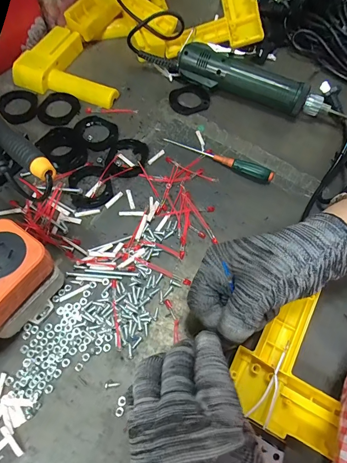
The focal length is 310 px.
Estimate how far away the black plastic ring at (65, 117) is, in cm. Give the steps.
Opposite edges: (37, 109), (80, 109)
Real size: about 6.1 cm
Apparent size = 80 - 37 = 43 px
Distance from the camera = focal length * real size / apparent size = 310 * 6.1 / 43 = 44.0 cm
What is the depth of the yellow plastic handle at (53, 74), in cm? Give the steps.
Opposite edges: (11, 68), (118, 92)
Real size: about 15.9 cm
Apparent size = sqrt((118 - 11)^2 + (92 - 68)^2) = 110 px
Distance from the camera = focal length * real size / apparent size = 310 * 15.9 / 110 = 44.8 cm
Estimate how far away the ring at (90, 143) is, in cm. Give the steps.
Opposite edges: (86, 116), (109, 148)
Real size: about 5.2 cm
Apparent size = sqrt((109 - 86)^2 + (148 - 116)^2) = 39 px
Distance from the camera = focal length * real size / apparent size = 310 * 5.2 / 39 = 41.3 cm
